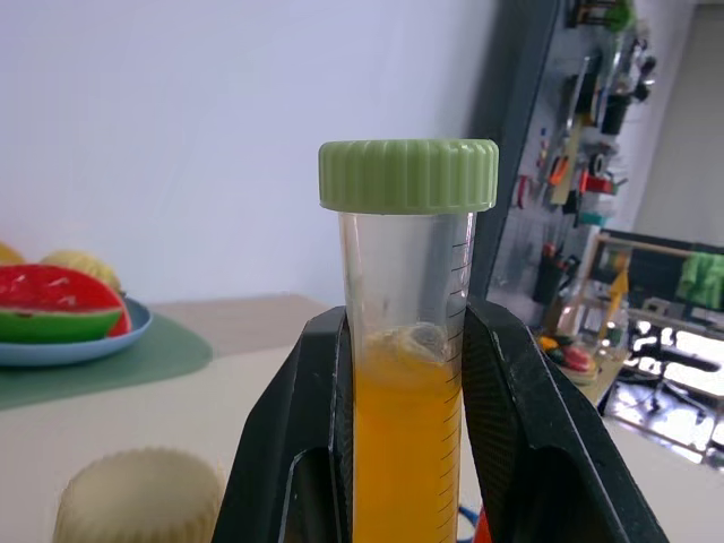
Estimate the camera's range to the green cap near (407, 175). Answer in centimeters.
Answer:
approx. 7.2 cm
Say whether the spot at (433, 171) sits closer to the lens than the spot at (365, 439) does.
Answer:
yes
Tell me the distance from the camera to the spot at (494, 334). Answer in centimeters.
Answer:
approx. 7.6 cm
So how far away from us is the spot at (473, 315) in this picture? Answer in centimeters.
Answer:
approx. 8.4 cm
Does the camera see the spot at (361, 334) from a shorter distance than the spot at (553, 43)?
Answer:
yes
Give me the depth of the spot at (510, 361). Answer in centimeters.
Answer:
approx. 7.0 cm
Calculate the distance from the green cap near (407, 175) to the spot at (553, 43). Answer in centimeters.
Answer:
approx. 117.7 cm
